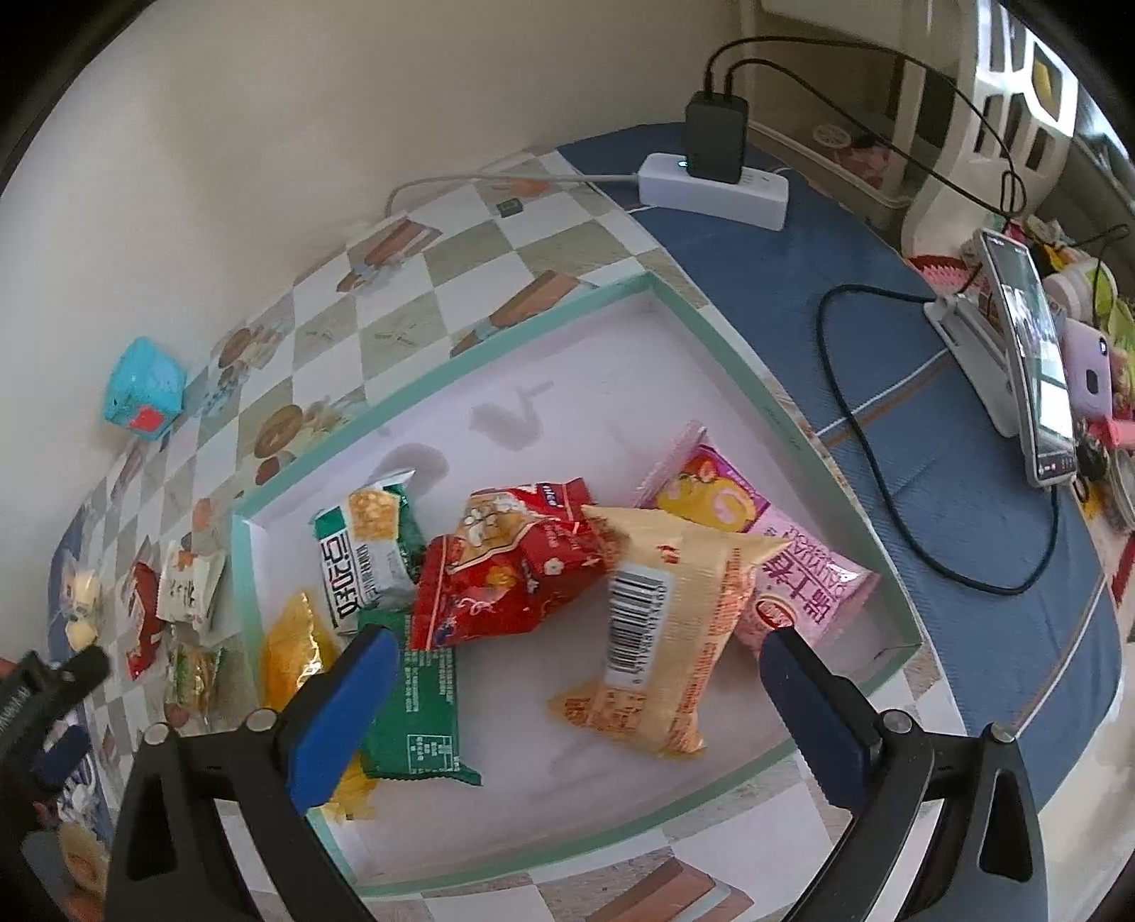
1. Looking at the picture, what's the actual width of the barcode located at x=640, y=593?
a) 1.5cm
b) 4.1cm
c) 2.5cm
a
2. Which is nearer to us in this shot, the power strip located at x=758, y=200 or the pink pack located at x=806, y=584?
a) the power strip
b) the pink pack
b
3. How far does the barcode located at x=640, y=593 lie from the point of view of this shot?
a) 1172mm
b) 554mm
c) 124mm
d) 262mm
c
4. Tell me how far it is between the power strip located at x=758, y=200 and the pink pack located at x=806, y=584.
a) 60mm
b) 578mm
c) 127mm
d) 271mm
d
